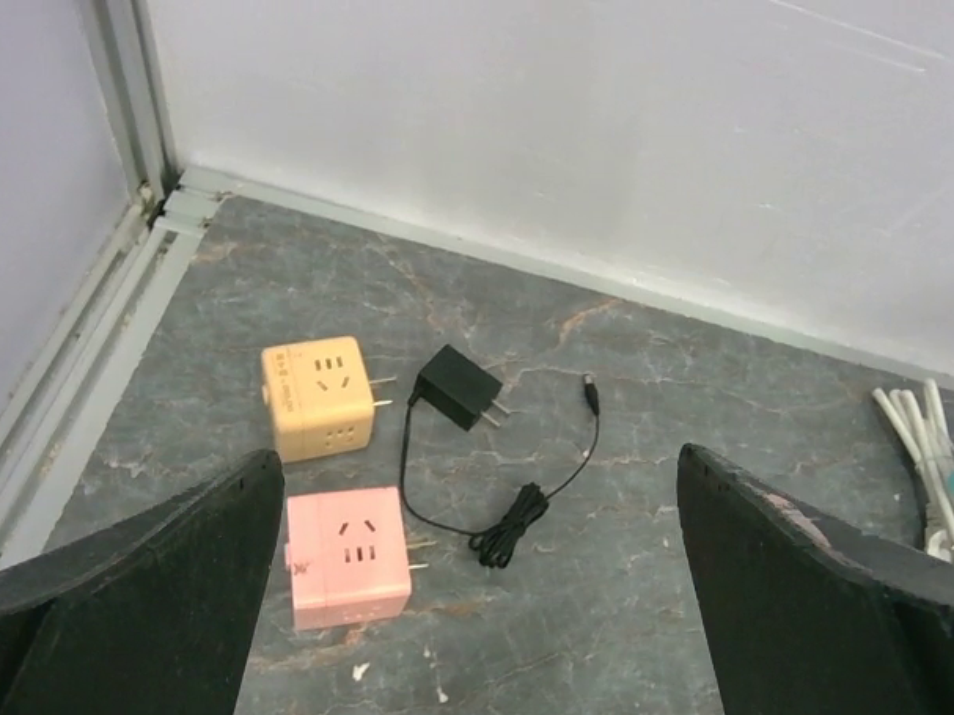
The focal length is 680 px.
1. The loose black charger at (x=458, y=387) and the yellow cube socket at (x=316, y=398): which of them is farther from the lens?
The loose black charger.
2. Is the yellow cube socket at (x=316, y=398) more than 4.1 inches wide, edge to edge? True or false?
False.
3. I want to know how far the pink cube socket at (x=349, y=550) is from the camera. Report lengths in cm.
34.6 centimeters.
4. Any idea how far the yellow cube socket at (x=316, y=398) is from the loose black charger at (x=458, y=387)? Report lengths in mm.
100 millimeters.
